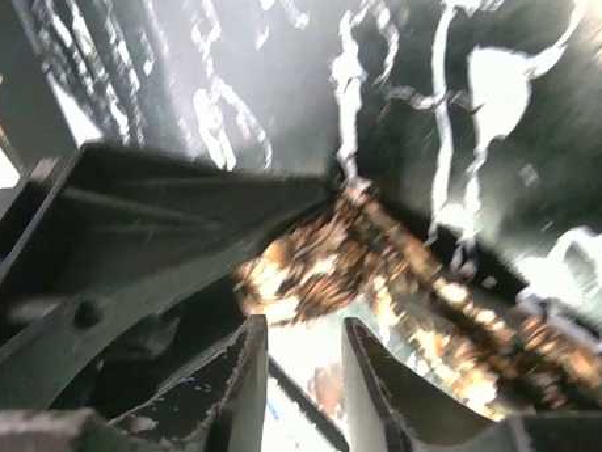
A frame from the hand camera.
Is the spot at pixel column 220, row 374 nearer the camera than the spot at pixel column 295, row 343 is? Write 1 for yes and 0 for no. Answer: 1
How much is the distance from the spot at pixel column 62, row 372 to the spot at pixel column 295, row 343? Tell me briefly. Answer: approx 7.3 inches
What depth would a depth sensor at the camera report for the spot at pixel column 117, row 227? Tell me briefly. Answer: Around 6.2 inches.
What's the distance from my viewpoint to the spot at pixel column 62, row 372? Tell me briefly. Answer: Roughly 5.1 inches from the viewpoint.
At what distance from the camera does the spot at pixel column 194, row 341 appear? Answer in a sentence. Answer: That's 7.0 inches.
Between the spot at pixel column 143, row 412 and the spot at pixel column 121, row 195, which is further from where the shot was taken? Tell me briefly. Answer: Probably the spot at pixel column 121, row 195.
